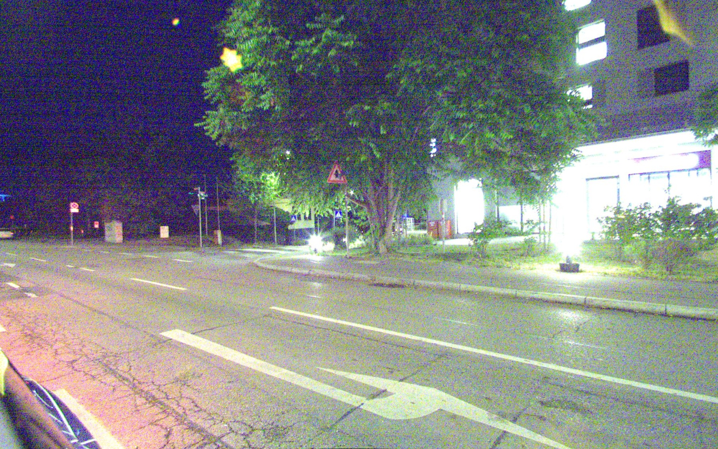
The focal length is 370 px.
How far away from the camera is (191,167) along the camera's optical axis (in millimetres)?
32046

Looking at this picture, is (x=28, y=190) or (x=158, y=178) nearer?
(x=158, y=178)

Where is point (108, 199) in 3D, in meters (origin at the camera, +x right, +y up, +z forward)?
(-18.44, 1.69, 28.09)

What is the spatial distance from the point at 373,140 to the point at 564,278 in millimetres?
5289

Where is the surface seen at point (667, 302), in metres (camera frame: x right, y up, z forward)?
(4.81, -1.18, 5.71)

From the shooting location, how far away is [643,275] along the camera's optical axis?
25.4ft

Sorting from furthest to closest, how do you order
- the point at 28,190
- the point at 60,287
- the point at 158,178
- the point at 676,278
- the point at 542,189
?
the point at 28,190, the point at 158,178, the point at 542,189, the point at 60,287, the point at 676,278

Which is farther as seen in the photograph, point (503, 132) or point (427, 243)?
point (427, 243)

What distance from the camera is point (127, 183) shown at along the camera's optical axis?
28072 mm

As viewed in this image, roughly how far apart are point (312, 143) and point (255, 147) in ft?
5.87

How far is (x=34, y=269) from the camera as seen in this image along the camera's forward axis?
43.5 feet

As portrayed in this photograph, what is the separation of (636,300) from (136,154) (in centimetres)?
3242

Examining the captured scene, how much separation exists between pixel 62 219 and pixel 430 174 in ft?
140

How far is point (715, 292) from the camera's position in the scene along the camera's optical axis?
6.21 metres

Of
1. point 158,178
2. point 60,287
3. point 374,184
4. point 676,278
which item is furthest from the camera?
point 158,178

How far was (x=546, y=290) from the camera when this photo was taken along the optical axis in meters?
6.86

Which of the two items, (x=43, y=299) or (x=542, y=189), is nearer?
(x=43, y=299)

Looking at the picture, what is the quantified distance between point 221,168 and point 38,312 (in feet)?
85.9

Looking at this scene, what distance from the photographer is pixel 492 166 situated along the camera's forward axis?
11260 millimetres

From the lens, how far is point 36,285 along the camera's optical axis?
30.4 ft

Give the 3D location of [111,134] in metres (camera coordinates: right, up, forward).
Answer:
(-19.11, 6.78, 29.47)

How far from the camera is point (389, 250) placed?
42.9ft

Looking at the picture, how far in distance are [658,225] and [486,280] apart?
6.22 meters
